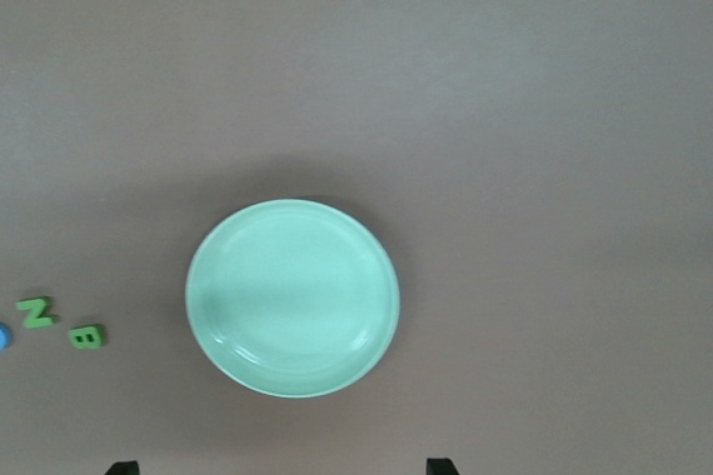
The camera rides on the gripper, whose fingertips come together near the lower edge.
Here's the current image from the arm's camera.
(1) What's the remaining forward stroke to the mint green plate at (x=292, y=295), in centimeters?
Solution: 31.4
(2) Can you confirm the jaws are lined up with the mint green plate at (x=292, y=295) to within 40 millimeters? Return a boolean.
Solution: true
